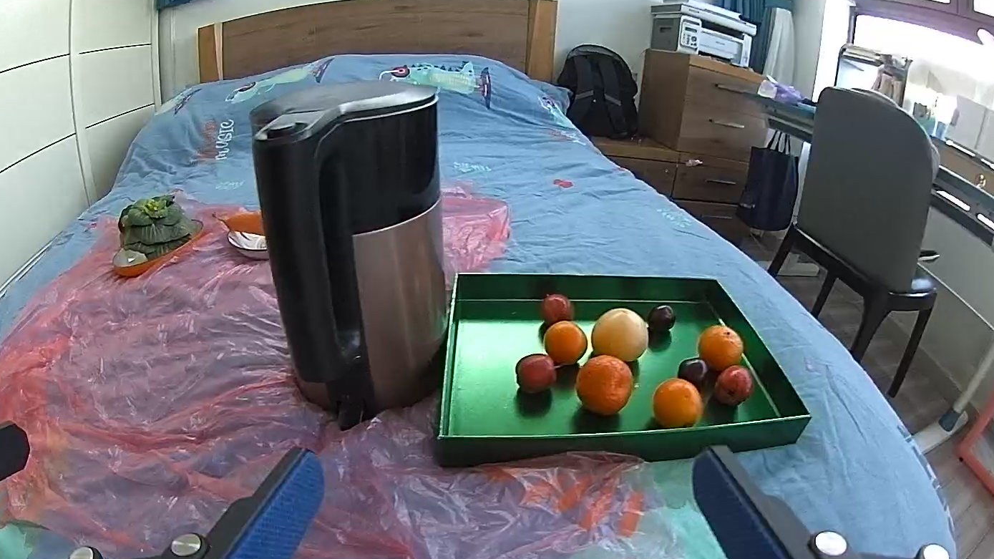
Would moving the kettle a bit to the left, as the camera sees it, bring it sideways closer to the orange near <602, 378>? No.
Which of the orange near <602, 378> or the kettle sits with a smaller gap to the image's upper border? The kettle.
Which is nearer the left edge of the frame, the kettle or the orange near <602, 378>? The kettle.
